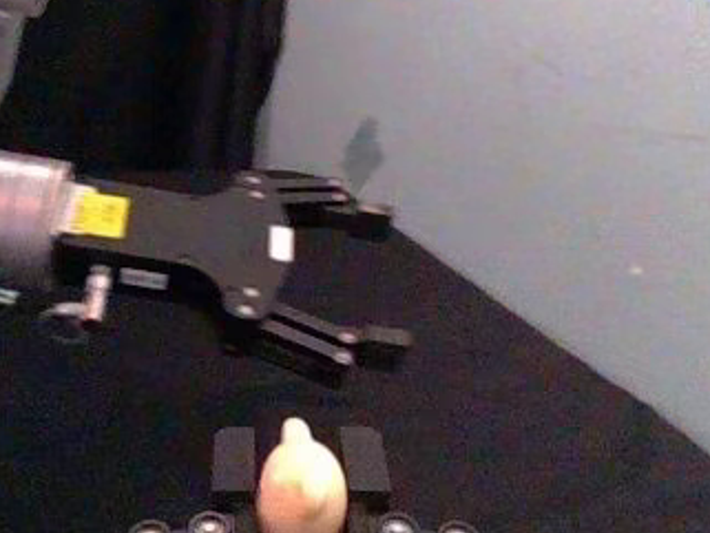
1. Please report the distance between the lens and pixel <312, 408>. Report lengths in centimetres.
51.1 cm
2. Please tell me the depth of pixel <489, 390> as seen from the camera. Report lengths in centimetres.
56.2 cm
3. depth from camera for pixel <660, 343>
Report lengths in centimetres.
56.9 cm
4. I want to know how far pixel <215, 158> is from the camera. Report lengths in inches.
40.2 in
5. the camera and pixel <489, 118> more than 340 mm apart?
yes
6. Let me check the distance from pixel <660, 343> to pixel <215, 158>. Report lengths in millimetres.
599 mm
